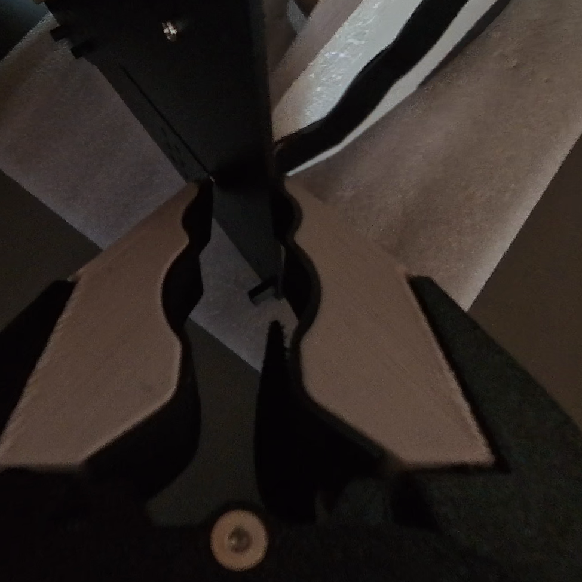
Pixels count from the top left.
In this picture, how far from the camera is the spot at 316,58 (mm)? Leave out the unit.
124
From the spot at 97,63, how far is the spot at 316,58 (mm)? Leave out the unit.
133
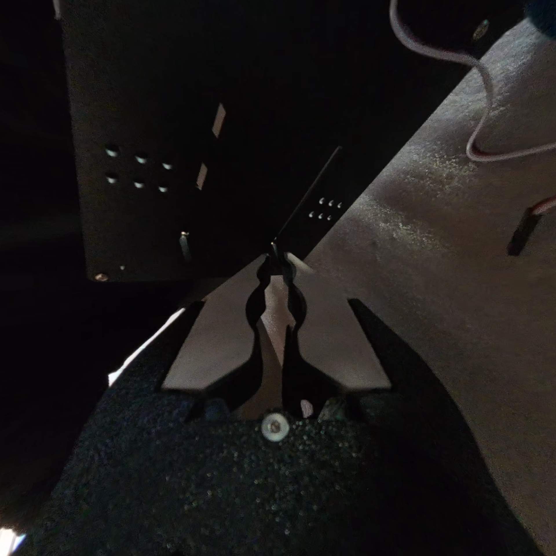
In this picture, how far from the camera is the spot at 243,318 (mm)? Leave out the unit.
86
From the spot at 243,318, how far is the spot at 395,352 (mm)? Leave out the unit.
52
